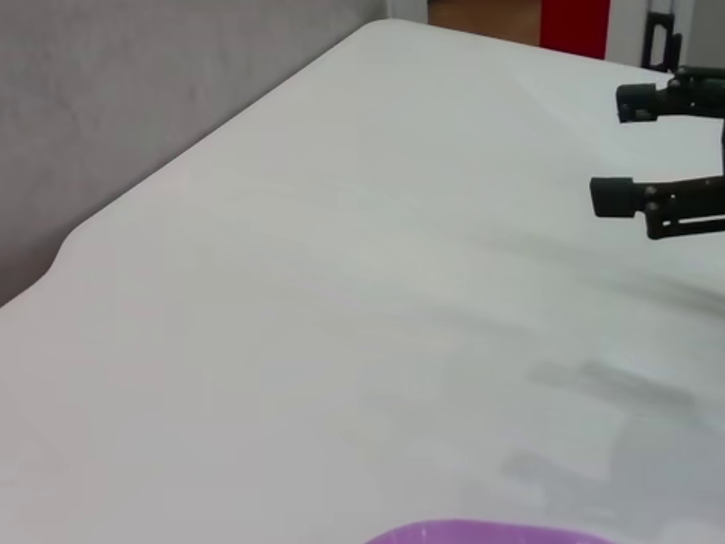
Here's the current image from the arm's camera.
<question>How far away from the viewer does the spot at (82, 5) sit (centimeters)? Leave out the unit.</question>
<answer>62.1</answer>
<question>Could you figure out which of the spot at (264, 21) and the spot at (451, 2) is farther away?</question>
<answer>spot at (451, 2)</answer>
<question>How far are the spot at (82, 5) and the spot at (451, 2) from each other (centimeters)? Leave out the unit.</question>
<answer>184.4</answer>
